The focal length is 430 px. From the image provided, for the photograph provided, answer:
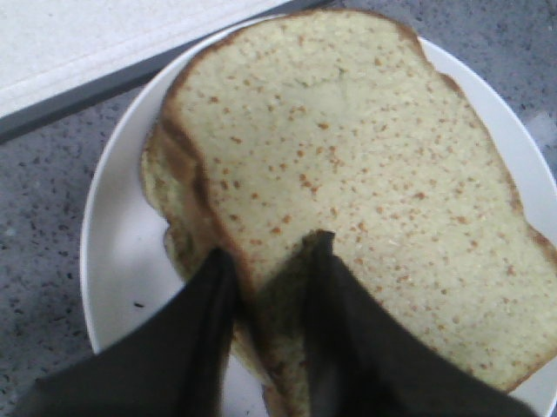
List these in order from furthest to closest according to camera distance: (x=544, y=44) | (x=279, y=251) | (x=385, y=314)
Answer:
1. (x=544, y=44)
2. (x=279, y=251)
3. (x=385, y=314)

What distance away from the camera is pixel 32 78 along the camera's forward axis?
148mm

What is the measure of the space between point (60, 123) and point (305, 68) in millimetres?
90

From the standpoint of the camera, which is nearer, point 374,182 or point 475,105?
point 374,182

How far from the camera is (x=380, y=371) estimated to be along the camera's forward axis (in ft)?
0.21

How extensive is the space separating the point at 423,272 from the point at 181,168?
0.257 ft

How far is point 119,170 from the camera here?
0.450ft

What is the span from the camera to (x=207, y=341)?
79 millimetres

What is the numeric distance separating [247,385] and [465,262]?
0.274 feet

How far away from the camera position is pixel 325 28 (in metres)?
0.13

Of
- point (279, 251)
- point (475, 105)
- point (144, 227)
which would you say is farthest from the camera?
point (475, 105)

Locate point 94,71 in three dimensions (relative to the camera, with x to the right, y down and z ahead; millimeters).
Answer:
(-66, -42, 154)

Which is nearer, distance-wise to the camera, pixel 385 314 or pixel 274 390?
pixel 385 314

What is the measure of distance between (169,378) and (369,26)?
0.393 feet

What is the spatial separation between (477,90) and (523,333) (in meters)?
0.11

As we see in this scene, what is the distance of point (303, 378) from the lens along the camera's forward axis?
0.381 ft

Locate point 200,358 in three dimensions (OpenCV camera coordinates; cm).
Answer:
(-1.3, 2.8, 7.1)

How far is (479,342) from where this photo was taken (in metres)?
0.13

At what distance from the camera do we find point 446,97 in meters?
0.14

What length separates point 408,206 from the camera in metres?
0.13

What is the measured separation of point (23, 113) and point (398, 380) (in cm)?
14.4

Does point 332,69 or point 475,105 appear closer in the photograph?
point 332,69

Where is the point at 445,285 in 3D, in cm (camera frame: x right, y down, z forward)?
(5.1, 3.0, 13.2)
